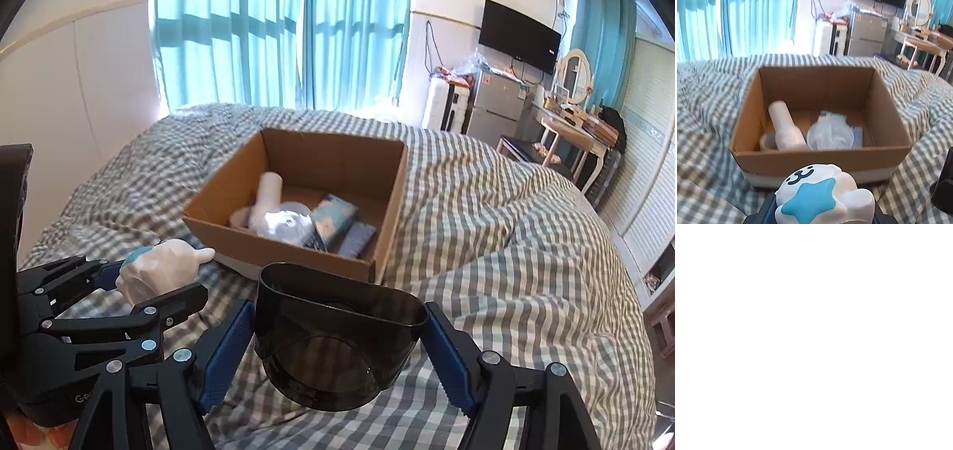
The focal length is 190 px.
Taking 200 mm as the threshold, is the white bottle near (x=786, y=128) beyond it from the camera? Answer yes or no.
Answer:
yes
Could you estimate how far the surface at (x=747, y=72) is from the camera?
Answer:
508 mm
hey which is further back, the white seal-shaped toy near (x=824, y=212) or the surface at (x=944, y=120)
Answer:
the surface at (x=944, y=120)
Is the distance from the camera to the surface at (x=799, y=29) smaller than the distance from the camera to the surface at (x=873, y=14)? Answer yes or no.
Answer:
no
